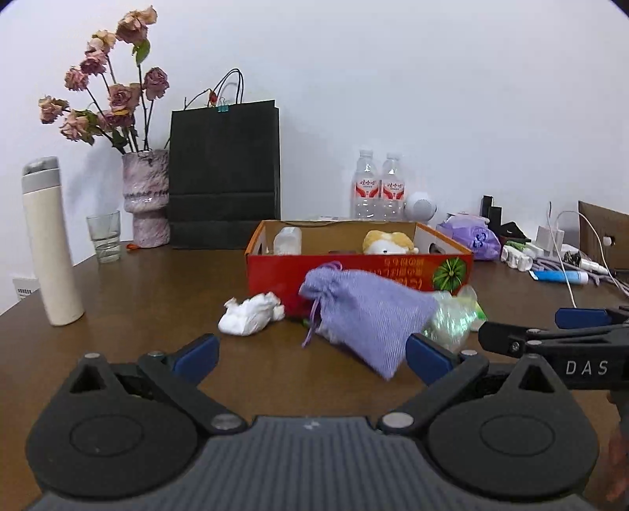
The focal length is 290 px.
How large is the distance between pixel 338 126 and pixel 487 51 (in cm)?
54.3

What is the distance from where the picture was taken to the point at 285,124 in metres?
0.666

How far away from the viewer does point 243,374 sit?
10.15 inches

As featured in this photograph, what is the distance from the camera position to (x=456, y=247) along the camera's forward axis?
1.442 feet

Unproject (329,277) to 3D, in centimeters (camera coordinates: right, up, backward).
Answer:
(1.6, -1.4, -30.1)

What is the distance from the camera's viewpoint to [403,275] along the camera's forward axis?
1.280ft

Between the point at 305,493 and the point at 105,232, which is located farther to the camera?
the point at 105,232

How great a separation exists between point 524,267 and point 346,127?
536mm

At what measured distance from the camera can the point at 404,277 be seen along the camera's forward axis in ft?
1.286

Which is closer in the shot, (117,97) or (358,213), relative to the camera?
(117,97)

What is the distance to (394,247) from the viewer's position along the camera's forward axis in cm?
50.0

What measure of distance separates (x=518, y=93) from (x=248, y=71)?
79.0cm

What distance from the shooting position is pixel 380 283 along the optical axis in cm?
29.2

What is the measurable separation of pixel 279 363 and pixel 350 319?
0.266ft

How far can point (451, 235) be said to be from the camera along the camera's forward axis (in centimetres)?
56.7

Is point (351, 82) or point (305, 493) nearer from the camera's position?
point (305, 493)

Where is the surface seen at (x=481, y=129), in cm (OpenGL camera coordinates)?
(47.3, 37.9, -66.6)
